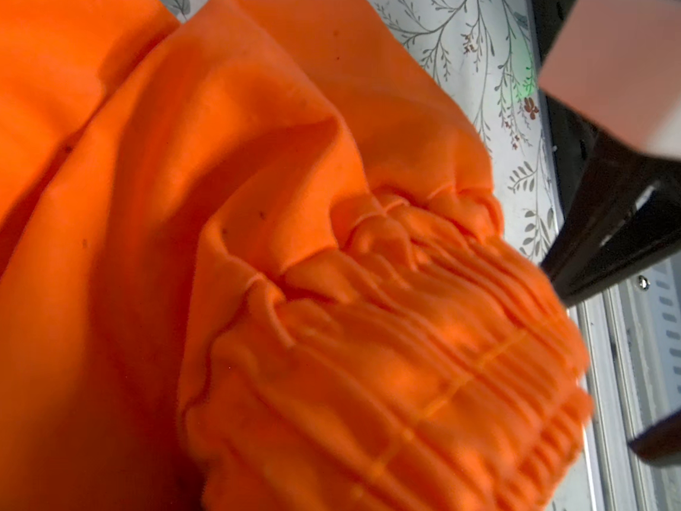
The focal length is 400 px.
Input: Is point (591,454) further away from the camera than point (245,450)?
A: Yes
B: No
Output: A: Yes
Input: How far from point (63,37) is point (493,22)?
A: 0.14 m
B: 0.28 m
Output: B: 0.28 m
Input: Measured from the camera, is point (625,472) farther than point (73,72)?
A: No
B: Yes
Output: B: Yes
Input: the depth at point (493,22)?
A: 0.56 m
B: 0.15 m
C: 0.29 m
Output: C: 0.29 m
